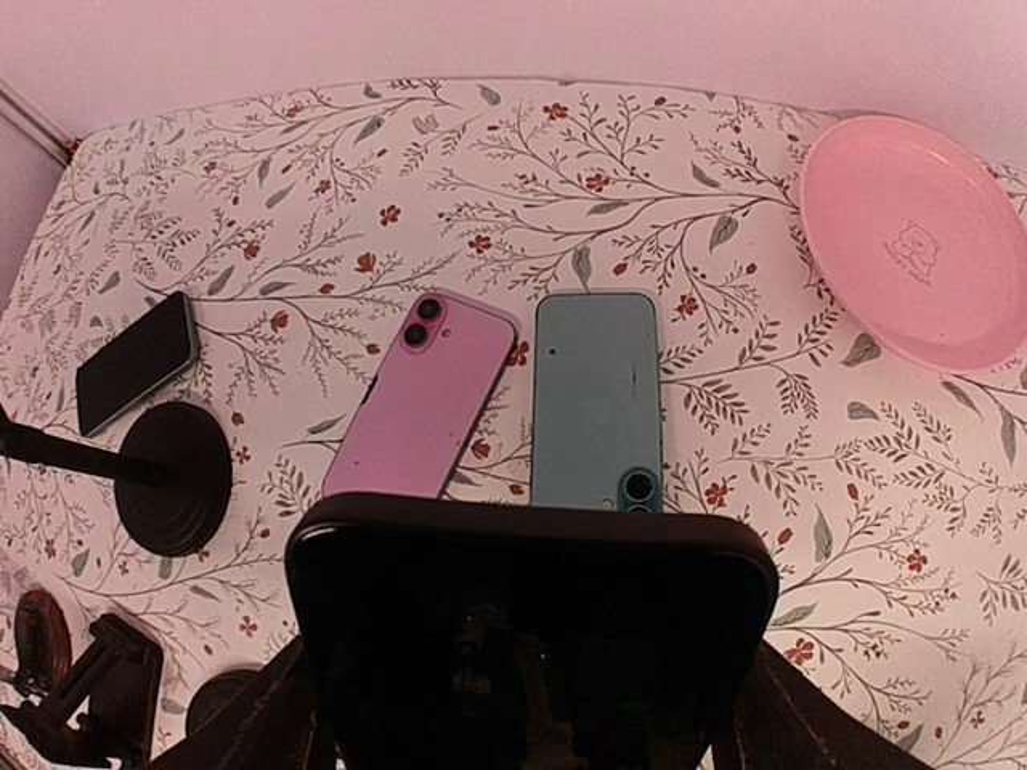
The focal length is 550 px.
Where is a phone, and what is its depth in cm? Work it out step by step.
Pixel: (597, 445)
Edges: (535, 403), (660, 403)
Size in pixels = 660 - 535 = 125 px
Physical size: about 6.9 cm
Distance from the camera = focal length * physical size / size in pixels = 550 * 6.9 / 125 = 30.4 cm
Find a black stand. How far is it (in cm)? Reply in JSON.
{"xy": [169, 472], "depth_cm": 32.2}
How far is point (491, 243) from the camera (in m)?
0.349
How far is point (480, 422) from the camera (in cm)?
31.7
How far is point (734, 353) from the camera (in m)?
0.305
